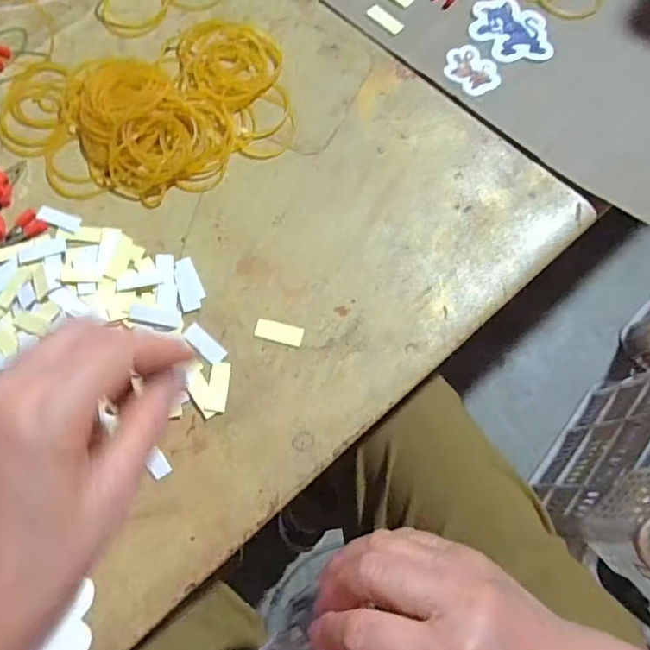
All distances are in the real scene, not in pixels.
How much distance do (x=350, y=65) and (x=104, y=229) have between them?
0.661ft

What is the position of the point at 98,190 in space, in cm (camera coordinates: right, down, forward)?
(-14.5, -8.7, 33.5)

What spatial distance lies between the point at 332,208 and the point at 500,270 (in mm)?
111

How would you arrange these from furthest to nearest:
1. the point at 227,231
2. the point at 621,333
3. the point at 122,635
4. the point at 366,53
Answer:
the point at 621,333 → the point at 366,53 → the point at 227,231 → the point at 122,635

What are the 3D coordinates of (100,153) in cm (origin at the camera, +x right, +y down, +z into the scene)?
(-14.5, -11.1, 33.7)

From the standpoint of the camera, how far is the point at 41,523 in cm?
17.4

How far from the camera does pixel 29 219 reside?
1.068ft

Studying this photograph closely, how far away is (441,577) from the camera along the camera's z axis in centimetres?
24.3

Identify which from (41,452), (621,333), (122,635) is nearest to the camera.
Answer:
(41,452)

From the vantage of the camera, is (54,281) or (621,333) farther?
(621,333)

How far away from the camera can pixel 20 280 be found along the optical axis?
0.310 m

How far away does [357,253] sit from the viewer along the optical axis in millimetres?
332

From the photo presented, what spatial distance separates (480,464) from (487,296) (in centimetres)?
16.9

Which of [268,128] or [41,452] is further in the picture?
[268,128]

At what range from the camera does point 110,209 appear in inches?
13.07

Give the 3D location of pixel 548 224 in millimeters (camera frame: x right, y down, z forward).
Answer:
(141, -64, 343)

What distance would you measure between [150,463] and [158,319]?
80 millimetres

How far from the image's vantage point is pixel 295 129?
13.91 inches

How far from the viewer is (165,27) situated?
372 mm

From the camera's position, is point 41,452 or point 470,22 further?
point 470,22

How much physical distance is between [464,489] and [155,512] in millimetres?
241

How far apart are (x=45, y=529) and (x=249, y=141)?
0.260 meters

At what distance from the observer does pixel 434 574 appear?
244 millimetres
